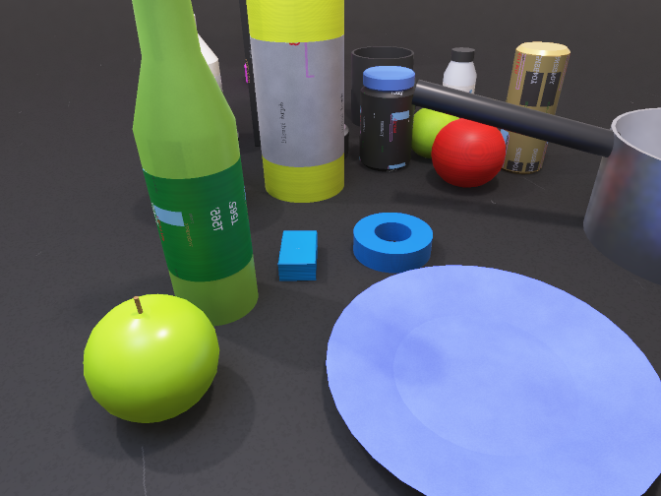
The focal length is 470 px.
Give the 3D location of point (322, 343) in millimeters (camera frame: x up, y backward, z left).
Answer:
(-65, -322, 6)

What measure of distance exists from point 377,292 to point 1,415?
0.797ft

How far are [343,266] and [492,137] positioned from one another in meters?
0.211

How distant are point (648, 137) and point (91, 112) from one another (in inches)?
29.69

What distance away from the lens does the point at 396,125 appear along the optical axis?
1.694 ft

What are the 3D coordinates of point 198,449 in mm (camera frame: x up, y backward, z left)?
(-109, -258, 72)

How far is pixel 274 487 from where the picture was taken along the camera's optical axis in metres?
0.239

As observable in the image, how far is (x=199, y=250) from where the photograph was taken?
30.2 cm

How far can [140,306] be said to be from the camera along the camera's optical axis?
24.9 centimetres

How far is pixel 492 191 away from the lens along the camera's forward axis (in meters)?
0.506

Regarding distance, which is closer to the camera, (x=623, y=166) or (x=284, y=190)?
(x=623, y=166)

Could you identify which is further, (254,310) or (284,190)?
(284,190)

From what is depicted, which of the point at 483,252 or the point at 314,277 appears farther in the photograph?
the point at 483,252

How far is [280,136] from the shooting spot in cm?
45.5

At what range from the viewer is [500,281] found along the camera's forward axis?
351 mm

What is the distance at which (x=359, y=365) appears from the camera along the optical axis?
0.947ft

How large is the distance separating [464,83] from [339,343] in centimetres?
46.5
